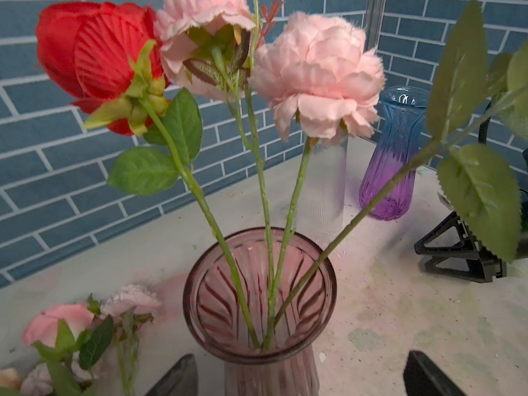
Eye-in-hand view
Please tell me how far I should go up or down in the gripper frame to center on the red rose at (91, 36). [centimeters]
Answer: Up by 10.2 cm.
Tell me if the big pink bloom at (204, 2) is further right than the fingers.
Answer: Nope.
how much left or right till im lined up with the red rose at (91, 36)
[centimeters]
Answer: Left by 13.1 cm.
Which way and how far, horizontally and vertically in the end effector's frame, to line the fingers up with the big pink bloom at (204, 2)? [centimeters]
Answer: Left by 5.9 cm, up by 11.8 cm.
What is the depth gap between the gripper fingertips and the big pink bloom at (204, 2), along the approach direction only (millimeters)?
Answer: 131 mm.
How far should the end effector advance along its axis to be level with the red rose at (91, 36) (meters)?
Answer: 0.129 m.
